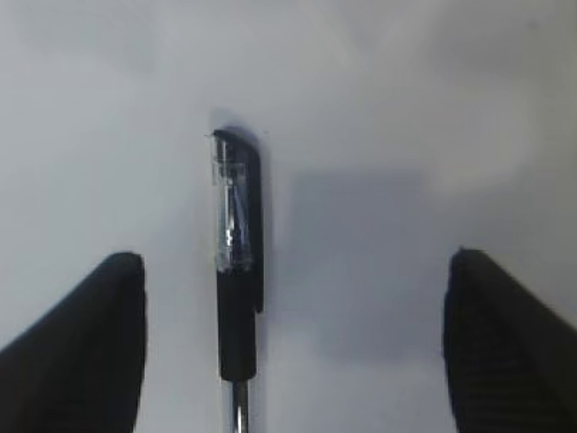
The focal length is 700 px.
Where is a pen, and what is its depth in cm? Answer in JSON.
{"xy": [237, 254], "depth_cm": 19.1}
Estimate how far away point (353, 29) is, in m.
0.193
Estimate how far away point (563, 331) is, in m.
0.090
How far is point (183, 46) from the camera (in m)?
0.187
